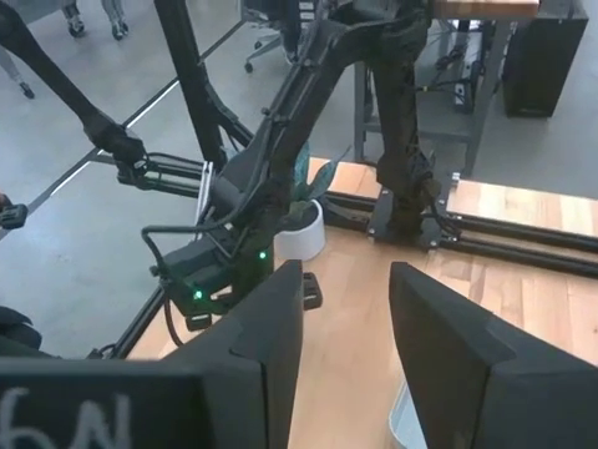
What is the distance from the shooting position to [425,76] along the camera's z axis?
2.461 metres

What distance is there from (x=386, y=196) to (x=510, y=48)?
89.67 inches

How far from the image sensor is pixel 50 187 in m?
2.459

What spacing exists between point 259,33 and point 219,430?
4228 mm

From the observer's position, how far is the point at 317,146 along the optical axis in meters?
2.482

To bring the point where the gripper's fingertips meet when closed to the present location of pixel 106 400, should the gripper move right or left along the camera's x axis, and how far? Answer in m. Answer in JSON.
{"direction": "left", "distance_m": 0.028}

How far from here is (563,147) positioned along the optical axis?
2210 mm

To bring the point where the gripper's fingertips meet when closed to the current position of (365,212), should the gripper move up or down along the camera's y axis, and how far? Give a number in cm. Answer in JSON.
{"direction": "up", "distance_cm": 4.1}

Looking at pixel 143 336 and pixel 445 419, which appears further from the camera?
pixel 143 336

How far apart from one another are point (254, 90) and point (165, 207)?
4.245 ft

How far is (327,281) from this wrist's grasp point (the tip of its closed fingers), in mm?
579

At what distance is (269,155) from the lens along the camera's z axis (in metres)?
0.427

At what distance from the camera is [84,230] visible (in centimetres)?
217.6

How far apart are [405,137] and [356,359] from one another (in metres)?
0.322

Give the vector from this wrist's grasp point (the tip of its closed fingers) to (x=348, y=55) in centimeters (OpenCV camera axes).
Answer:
(3.8, -19.1, 30.0)

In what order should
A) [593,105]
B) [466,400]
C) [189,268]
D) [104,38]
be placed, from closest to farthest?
[466,400] → [189,268] → [593,105] → [104,38]

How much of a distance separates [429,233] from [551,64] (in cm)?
216.9

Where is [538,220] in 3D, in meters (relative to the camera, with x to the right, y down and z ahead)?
(0.438, -0.008, 0.722)

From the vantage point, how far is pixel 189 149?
2639 millimetres

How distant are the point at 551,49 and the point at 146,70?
10.088ft

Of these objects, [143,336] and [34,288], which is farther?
[34,288]

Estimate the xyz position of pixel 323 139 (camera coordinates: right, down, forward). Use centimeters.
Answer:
(15.3, -53.7, 252.6)

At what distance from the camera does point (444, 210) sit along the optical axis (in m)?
0.739

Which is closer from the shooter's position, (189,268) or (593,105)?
(189,268)

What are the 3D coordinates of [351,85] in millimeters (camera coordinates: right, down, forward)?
(396, -1037, 2984)

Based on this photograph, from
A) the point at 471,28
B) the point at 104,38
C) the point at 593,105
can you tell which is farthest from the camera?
the point at 104,38

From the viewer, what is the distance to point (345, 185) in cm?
84.5
